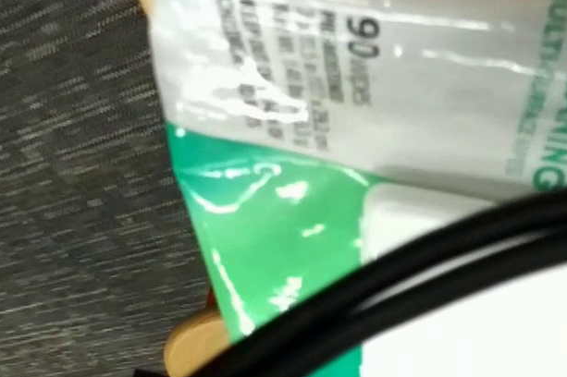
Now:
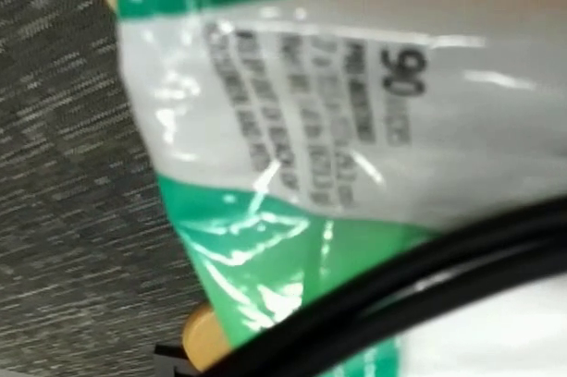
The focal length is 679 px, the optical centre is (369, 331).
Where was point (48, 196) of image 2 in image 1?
[40, 214]
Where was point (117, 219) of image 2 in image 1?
[106, 241]
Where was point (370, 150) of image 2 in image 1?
[339, 107]
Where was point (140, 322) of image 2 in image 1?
[120, 346]
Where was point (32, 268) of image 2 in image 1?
[17, 285]
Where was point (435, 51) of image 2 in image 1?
[385, 21]
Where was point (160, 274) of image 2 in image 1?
[145, 299]
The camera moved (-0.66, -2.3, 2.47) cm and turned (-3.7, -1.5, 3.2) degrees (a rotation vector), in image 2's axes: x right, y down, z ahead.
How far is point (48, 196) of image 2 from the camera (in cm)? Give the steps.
Same point in image 1: (40, 214)
Lens distortion: small
With the camera's turn undone = (40, 214) rotated by (3.7, 1.5, -3.2) degrees = (51, 188)
Shift in y = 188 − 196 = -8 px, too small to triangulate
Depth ≈ 159.9 cm
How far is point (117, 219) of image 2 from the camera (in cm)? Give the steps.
Same point in image 1: (106, 241)
Lens distortion: small
With the camera's turn undone = (106, 241) rotated by (3.7, 1.5, -3.2) degrees = (118, 211)
Shift in y = 211 − 219 = -8 px, too small to triangulate
Depth ≈ 164.5 cm
